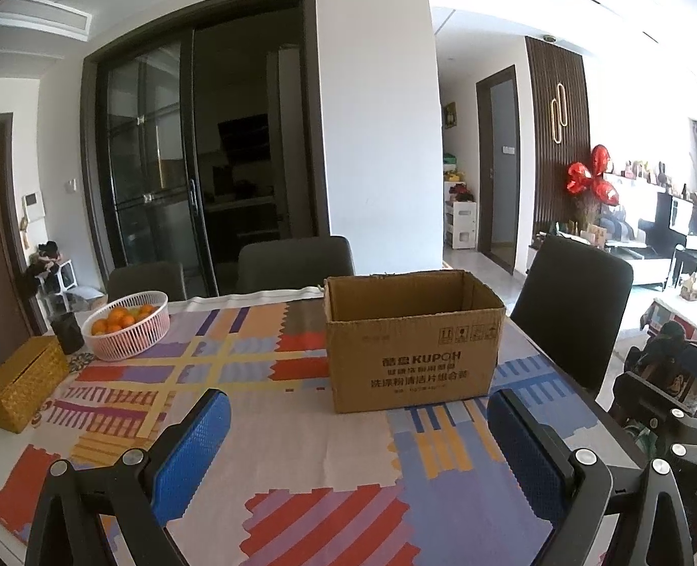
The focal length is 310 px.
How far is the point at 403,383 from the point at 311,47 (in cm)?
158.5

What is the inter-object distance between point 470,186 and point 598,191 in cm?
183.1

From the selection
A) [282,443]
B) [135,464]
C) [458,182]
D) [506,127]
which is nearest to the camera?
[135,464]

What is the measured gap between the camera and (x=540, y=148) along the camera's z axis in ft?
6.87

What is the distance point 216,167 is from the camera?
171.3 centimetres

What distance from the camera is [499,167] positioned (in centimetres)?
324.6

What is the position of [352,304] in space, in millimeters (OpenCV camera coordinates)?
(6, 34, 506)

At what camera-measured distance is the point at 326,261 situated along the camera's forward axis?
3.210ft

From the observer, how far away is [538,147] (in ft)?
6.87

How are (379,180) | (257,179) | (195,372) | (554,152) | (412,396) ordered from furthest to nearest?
(554,152) > (257,179) > (379,180) > (195,372) > (412,396)

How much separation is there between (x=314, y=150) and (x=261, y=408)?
1.31m

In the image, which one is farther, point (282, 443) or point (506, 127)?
point (506, 127)

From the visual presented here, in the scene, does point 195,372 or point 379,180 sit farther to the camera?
point 379,180

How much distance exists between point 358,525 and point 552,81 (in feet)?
10.10

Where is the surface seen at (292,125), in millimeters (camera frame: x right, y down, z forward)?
(-307, -863, 1533)

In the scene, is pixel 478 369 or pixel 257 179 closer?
pixel 478 369

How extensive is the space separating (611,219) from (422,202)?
2592 mm

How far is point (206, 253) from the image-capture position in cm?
171.3

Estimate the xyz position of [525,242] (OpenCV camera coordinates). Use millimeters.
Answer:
(1609, -394, 2520)

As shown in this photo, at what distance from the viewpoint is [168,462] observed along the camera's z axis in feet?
0.21

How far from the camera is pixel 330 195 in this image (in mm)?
1520

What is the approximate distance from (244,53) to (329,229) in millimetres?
1233

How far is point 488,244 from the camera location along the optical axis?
3.62 m
